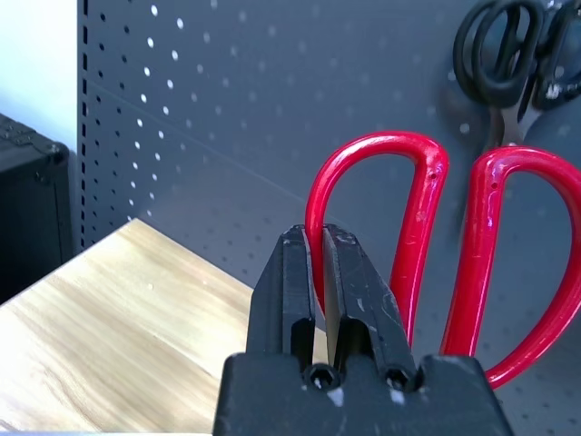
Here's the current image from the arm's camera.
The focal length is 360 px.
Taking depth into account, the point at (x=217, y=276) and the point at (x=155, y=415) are 143 millimeters apart.
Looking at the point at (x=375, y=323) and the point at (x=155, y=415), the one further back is the point at (x=155, y=415).
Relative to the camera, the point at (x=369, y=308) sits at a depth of 80 millimeters.
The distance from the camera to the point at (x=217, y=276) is 369 millimeters.
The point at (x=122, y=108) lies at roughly 328 millimeters from the camera.
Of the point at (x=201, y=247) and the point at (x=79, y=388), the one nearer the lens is the point at (x=79, y=388).
